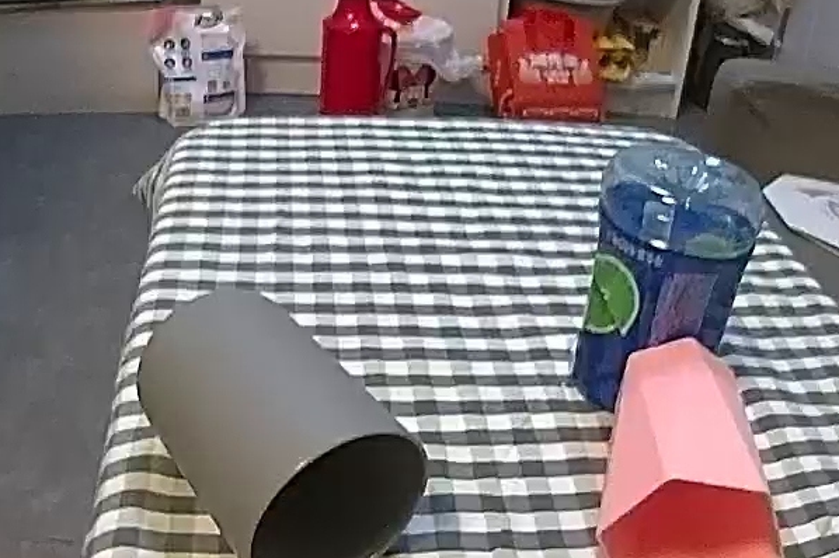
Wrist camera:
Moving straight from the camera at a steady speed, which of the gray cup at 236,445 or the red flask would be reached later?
the red flask
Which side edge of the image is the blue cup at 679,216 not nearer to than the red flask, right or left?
left
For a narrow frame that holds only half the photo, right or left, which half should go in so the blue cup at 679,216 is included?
right
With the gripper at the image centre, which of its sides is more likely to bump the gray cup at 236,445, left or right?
left
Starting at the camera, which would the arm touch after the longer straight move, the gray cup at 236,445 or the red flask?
the red flask
